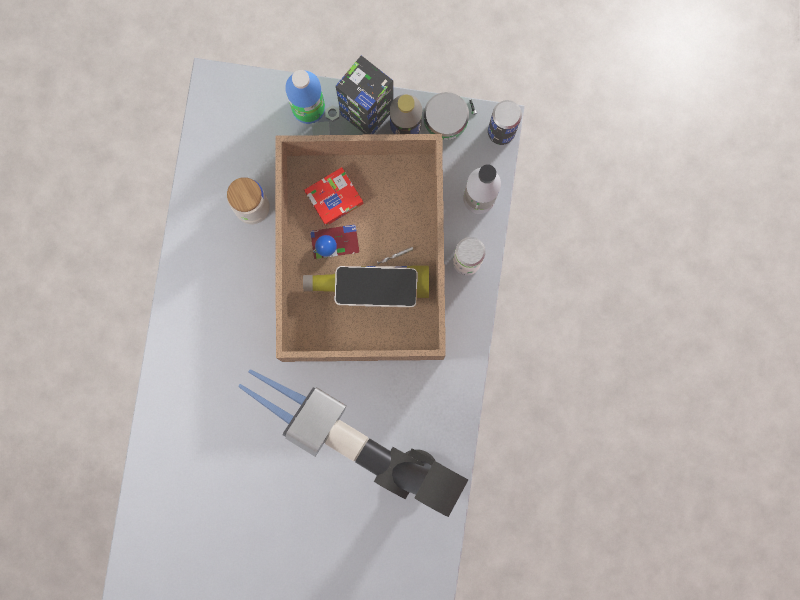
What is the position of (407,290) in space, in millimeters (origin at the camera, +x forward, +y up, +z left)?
(2325, 17, -14)

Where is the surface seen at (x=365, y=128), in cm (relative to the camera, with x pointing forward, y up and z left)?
(237.5, 31.8, 6.4)

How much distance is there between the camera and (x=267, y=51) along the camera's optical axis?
336.9cm

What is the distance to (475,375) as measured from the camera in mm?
2381

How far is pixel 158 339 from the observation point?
2388 millimetres

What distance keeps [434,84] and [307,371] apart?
1.229 m

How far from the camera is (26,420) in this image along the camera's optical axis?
128.52 inches

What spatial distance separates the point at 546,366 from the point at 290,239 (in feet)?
3.567

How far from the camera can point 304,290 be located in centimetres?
236.0

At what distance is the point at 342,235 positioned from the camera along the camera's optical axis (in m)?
2.406

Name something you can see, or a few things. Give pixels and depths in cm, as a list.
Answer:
- box (365,96): 222.9 cm

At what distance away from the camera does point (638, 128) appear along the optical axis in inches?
131.79

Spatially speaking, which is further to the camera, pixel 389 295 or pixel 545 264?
pixel 545 264

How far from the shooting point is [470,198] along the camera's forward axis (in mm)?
2313

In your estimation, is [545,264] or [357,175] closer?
[357,175]

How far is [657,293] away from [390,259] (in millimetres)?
1129

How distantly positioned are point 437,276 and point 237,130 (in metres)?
0.480
